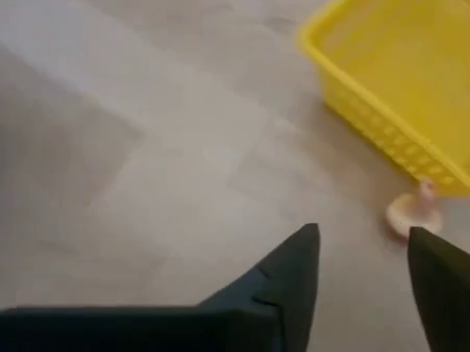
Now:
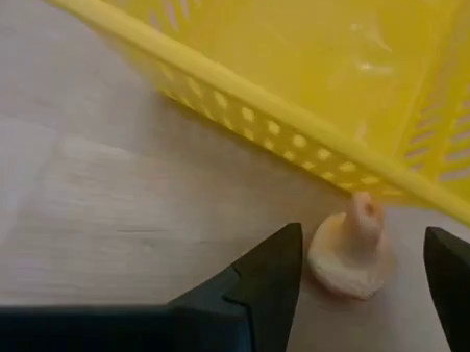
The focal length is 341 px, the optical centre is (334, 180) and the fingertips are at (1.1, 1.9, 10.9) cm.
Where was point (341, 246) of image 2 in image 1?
[410, 209]
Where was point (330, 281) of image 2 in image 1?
[399, 228]
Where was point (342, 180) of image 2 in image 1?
[417, 172]
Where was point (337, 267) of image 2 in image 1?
[405, 220]
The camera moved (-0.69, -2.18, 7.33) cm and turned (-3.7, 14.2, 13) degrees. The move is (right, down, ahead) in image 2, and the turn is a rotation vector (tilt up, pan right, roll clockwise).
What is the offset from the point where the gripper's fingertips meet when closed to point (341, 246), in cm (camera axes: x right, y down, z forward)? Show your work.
In image 1: (410, 209)
Lens distortion: small
Corrected for the turn = (410, 209) rotated by (3.7, -14.2, -13) degrees = (327, 179)
Parallax in y = 179 - 246 = -67 px
Pixels from centre = 179 - 180 = -1 px
Depth = (focal length * move down - pixels from centre * move ahead) / parallax = (341 * (-2.18) - (-1) * 7.33) / (-67) = (-743.38 - (-7.33)) / (-67) = -736.05 / (-67) = 11.0 cm
Right of the camera = (x - centre x) * depth / focal length = (341 - 334) * 11.0 / 341 = 0.2 cm
Down from the camera = (y - centre y) * depth / focal length = (246 - 180) * 11.0 / 341 = 2.1 cm
From the fingertips = (right, down, depth) - fingertips = (0.2, 2.1, 11.0) - (1.1, 1.9, 10.9) = (-0.9, 0.2, 0.1) cm
Between the fingers? yes
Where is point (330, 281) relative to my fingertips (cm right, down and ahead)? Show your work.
In image 1: (399, 228)
Lens distortion: small
Corrected for the turn = (399, 228) rotated by (3.7, -14.2, -13) degrees = (321, 199)
Parallax in y = 199 - 281 = -82 px
Pixels from centre = 199 - 180 = 19 px
Depth = (focal length * move down - pixels from centre * move ahead) / parallax = (341 * (-2.18) - 19 * 7.33) / (-82) = (-743.38 - 139.27) / (-82) = -882.65 / (-82) = 10.8 cm
Right of the camera = (x - centre x) * depth / focal length = (330 - 334) * 10.8 / 341 = -0.1 cm
Down from the camera = (y - centre y) * depth / focal length = (281 - 180) * 10.8 / 341 = 3.2 cm
From the fingertips = (right, down, depth) - fingertips = (-0.1, 3.2, 10.8) - (1.1, 1.9, 10.9) = (-1.2, 1.3, -0.1) cm
Between the fingers? maybe
